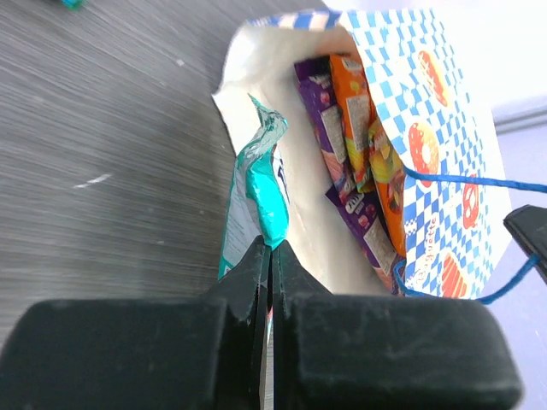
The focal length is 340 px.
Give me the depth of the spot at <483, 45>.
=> About 0.530 m
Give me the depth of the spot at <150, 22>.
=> About 0.257 m
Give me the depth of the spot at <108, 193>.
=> About 0.220 m
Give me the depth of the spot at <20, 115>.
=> About 0.190 m
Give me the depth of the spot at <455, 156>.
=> About 0.277 m
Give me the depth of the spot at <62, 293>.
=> About 0.195 m
